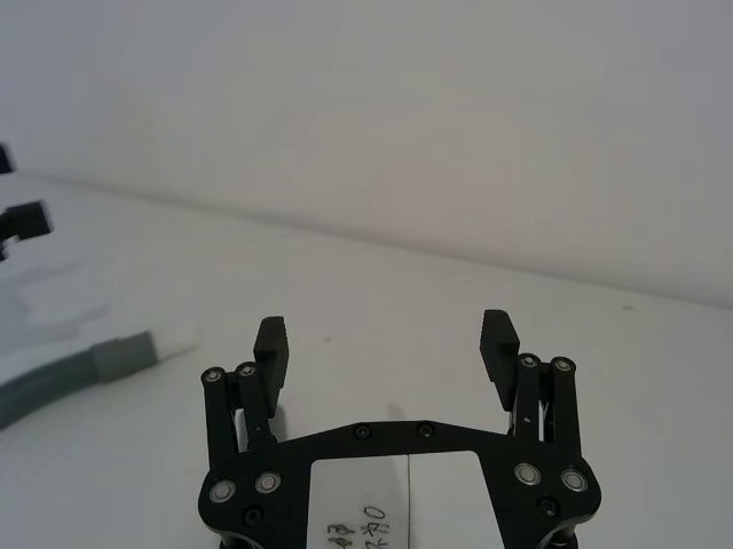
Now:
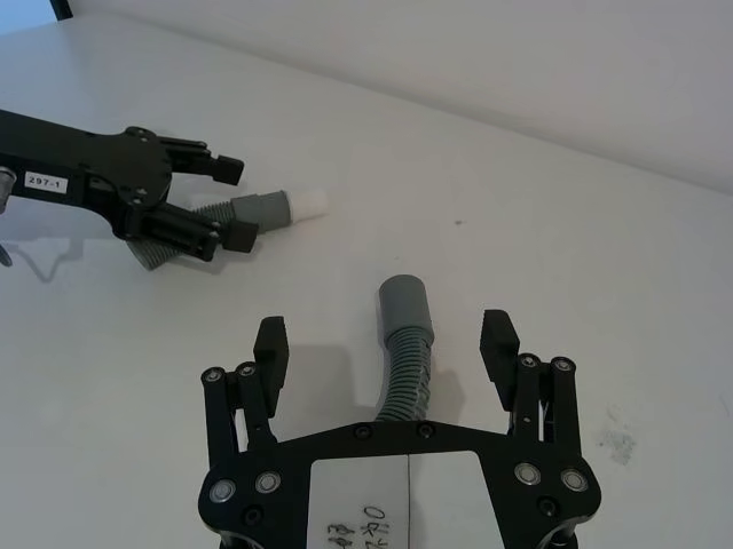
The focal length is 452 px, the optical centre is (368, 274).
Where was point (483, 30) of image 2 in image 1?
[332, 166]
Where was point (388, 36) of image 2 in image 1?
[253, 175]
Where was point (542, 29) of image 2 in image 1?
[379, 163]
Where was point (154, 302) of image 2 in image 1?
out of view
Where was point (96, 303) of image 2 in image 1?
out of view
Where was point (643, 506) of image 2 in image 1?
out of view
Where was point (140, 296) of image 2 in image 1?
out of view
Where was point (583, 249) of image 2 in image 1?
[434, 351]
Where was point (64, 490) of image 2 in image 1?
out of view
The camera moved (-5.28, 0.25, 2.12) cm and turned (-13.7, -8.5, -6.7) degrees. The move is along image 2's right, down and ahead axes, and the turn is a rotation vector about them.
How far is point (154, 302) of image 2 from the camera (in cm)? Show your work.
Match in image 1: out of view, so can't triangulate
Estimated depth: about 26.7 cm
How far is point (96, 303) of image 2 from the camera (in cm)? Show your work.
Match in image 1: out of view, so can't triangulate
Estimated depth: about 26.5 cm
